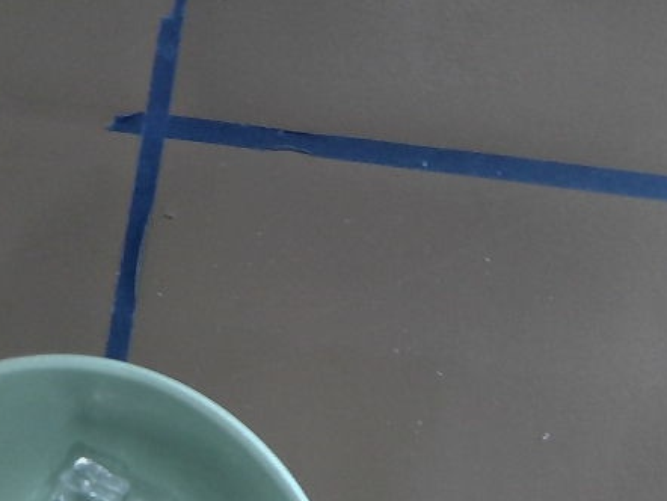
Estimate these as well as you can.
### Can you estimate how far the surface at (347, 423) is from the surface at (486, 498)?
6.2 centimeters

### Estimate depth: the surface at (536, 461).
27.8 centimeters

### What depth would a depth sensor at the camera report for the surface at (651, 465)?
27.7 centimeters

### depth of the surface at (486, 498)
27.7 centimeters

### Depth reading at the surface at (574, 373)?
28.0 centimeters

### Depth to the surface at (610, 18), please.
29.2 centimeters

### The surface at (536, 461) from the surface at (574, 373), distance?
3.8 centimeters

